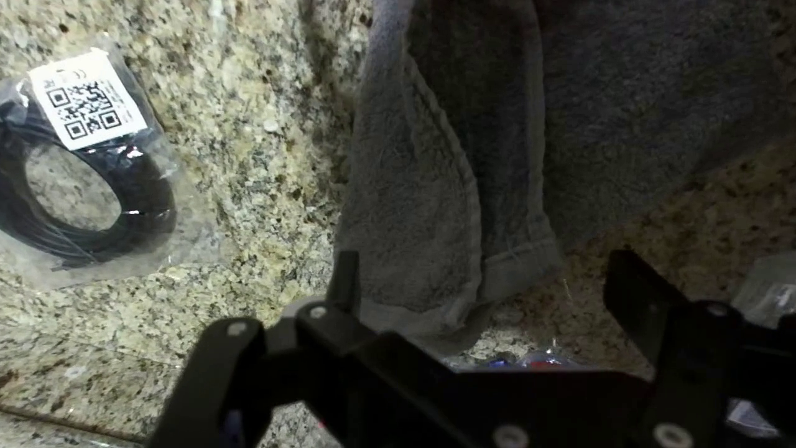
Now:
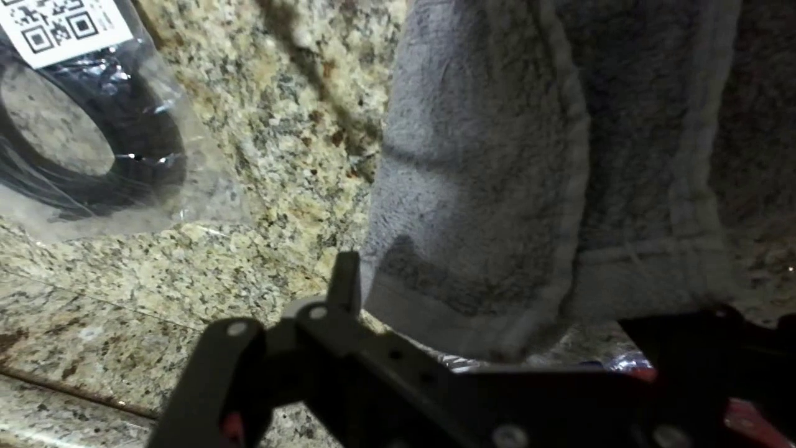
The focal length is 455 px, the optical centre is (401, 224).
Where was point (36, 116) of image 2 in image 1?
[52, 184]
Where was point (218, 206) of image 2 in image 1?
[200, 251]
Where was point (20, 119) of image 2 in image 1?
[37, 187]
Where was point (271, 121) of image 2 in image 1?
[246, 182]
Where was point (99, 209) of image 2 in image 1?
[102, 256]
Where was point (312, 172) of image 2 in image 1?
[277, 220]
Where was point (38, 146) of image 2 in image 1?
[49, 208]
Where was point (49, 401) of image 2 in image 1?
[41, 429]
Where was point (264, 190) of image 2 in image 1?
[238, 235]
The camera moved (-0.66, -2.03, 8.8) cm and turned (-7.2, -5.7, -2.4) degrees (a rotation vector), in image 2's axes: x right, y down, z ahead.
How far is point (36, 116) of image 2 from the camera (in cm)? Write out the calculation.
Match in image 1: (52, 184)
Lens distortion: small
Corrected for the turn = (52, 184) rotated by (7.2, 5.7, 2.4) degrees = (116, 117)
Parallax in x = 116 - 36 = 80 px
Pixels from centre = 116 - 401 = -285 px
Depth = (focal length * move right - pixels from centre * move ahead) / parallax = (455 * (-0.66) - (-285) * 8.8) / 80 = (-300.3 - (-2508)) / 80 = 2207.7 / 80 = 27.6 cm
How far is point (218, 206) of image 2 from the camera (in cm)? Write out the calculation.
Match in image 1: (200, 251)
Lens distortion: small
Corrected for the turn = (200, 251) rotated by (7.2, 5.7, 2.4) degrees = (252, 187)
Parallax in x = 252 - 218 = 34 px
Pixels from centre = 252 - 401 = -149 px
Depth = (focal length * move right - pixels from centre * move ahead) / parallax = (455 * (-0.66) - (-149) * 8.8) / 34 = (-300.3 - (-1311.2)) / 34 = 1010.9 / 34 = 29.7 cm
